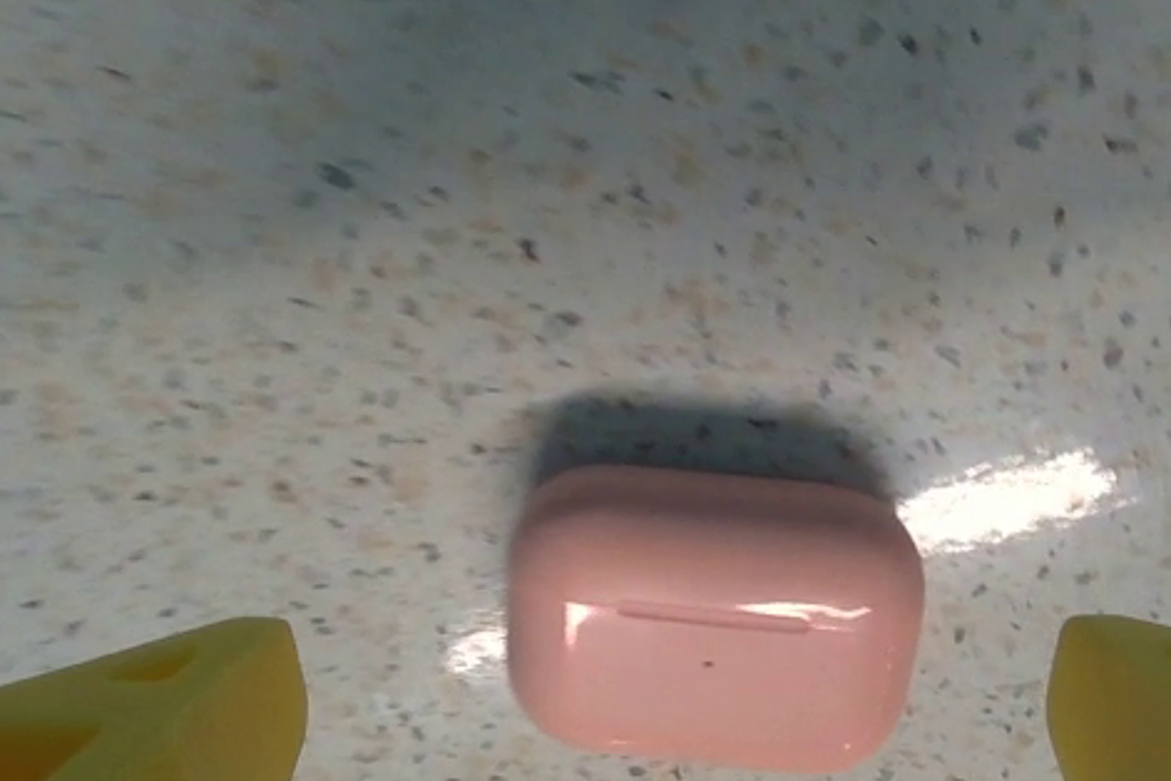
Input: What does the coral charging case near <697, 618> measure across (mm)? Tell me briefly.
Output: The width across the coral charging case near <697, 618> works out to 56 millimetres.
